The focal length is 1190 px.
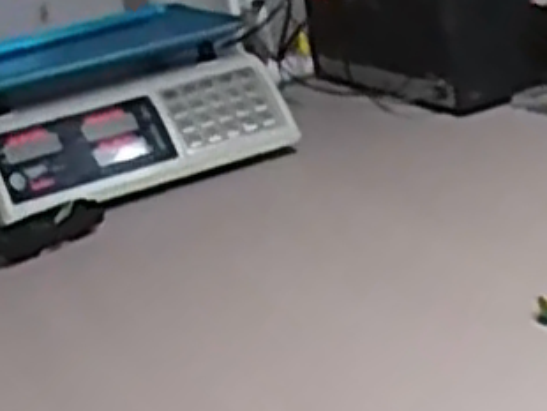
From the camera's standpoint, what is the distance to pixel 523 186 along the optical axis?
1.202m

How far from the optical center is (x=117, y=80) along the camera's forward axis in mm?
1250

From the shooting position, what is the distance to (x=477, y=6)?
1284mm

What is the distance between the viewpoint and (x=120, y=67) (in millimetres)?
1260

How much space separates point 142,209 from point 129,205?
13 mm

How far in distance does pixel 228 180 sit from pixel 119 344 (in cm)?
21.1

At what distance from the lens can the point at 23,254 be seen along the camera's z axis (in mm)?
1111

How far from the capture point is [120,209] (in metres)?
1.176

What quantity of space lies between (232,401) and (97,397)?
135 mm

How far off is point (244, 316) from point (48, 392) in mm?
206

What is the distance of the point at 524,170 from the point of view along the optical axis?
1.212 meters

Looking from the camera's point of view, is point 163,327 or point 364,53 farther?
point 364,53

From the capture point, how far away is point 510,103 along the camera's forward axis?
50.03 inches

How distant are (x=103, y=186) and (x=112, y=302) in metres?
0.130

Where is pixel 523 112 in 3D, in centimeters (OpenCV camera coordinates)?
(26.3, -9.9, 125.3)

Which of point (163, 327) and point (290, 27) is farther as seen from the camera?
point (290, 27)

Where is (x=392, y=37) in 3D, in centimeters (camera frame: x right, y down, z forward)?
(13.6, -19.2, 135.7)

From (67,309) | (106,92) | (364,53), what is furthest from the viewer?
(364,53)

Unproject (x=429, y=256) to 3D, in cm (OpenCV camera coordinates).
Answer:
(15.3, 5.0, 116.5)

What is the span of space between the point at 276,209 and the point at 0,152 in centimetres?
27.7

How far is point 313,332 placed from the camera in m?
1.149

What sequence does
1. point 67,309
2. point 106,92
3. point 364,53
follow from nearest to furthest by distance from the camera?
point 67,309 < point 106,92 < point 364,53
